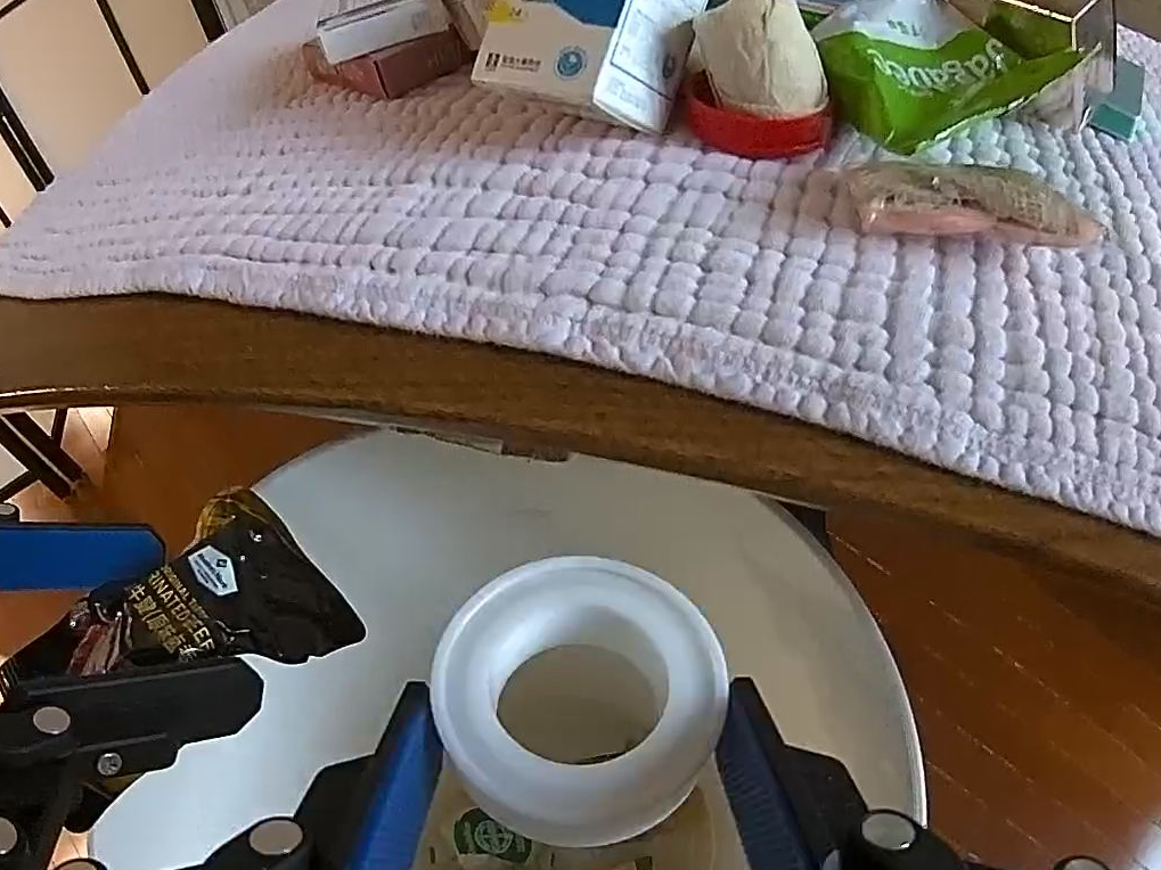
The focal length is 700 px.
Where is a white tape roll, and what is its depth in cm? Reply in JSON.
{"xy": [562, 654], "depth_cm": 12.8}
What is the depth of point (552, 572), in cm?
12.5
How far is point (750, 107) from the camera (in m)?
0.17
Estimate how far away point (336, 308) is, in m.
0.17
